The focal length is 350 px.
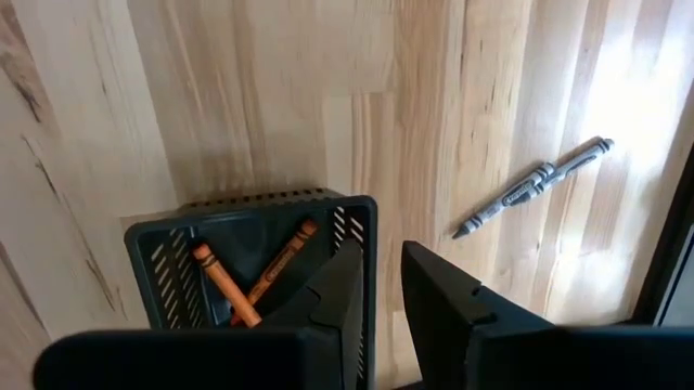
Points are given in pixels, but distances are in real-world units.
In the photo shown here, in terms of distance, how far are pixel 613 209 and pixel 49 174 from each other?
40.4cm

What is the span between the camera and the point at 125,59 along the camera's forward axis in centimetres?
16.9

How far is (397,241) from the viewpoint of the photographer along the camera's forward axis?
254mm

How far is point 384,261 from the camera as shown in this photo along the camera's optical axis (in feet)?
0.846

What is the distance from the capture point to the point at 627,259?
33.8 cm

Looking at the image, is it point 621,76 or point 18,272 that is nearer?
point 18,272

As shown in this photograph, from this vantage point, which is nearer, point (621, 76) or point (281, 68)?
point (281, 68)

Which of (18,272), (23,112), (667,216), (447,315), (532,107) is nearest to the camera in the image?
(447,315)

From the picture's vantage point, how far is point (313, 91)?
19.9cm

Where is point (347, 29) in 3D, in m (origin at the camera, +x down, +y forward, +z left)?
(-0.090, 0.192, 0.003)

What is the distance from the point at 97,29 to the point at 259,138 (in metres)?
0.088

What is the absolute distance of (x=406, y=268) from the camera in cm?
9.9

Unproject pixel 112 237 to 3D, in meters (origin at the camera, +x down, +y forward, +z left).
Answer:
(0.024, 0.198, 0.137)

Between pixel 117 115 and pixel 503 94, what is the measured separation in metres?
0.228

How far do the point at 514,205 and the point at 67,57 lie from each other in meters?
0.289

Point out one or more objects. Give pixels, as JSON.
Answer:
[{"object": "black bin", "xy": [255, 217]}]

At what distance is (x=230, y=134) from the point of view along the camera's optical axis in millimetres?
195

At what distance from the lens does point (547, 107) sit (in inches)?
9.72
